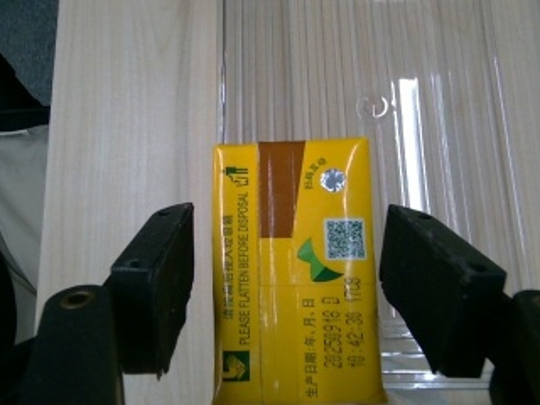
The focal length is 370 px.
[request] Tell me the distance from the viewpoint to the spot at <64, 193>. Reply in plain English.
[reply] Approximately 20.4 centimeters.
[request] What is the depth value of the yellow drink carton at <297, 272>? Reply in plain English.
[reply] 8.6 centimeters or so.
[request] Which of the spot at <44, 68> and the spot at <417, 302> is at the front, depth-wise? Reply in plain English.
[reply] Going with the spot at <417, 302>.
